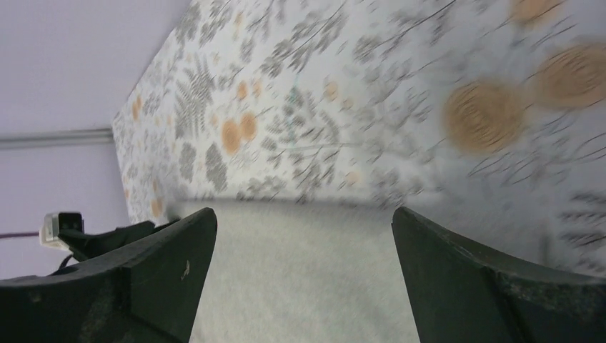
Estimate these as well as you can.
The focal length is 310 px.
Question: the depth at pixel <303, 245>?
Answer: about 28.1 cm

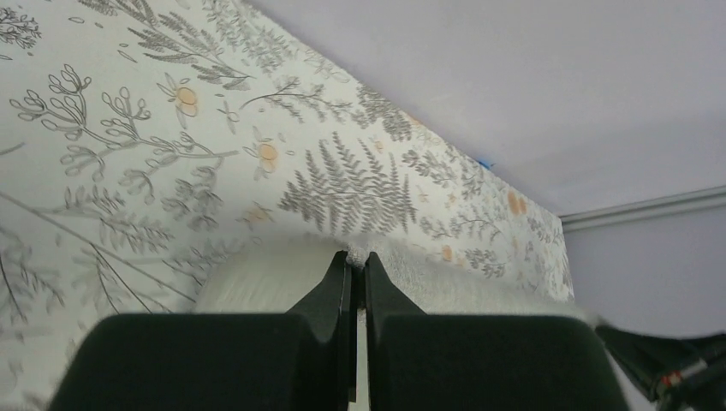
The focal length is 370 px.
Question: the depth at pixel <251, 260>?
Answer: about 21.7 cm

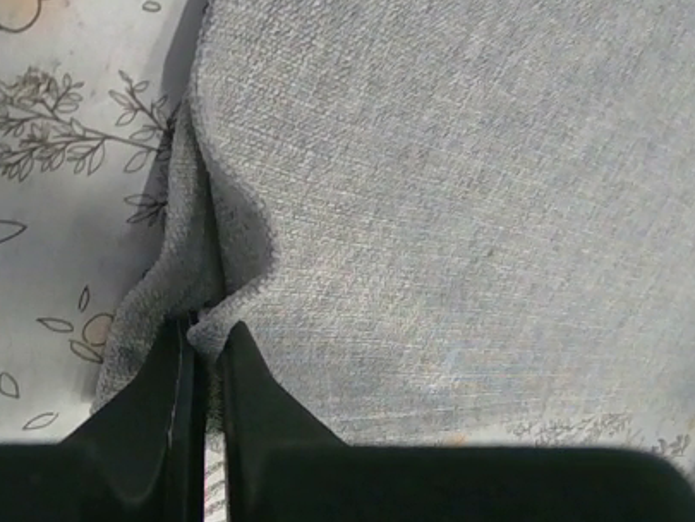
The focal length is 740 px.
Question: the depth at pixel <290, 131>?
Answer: about 14.4 cm

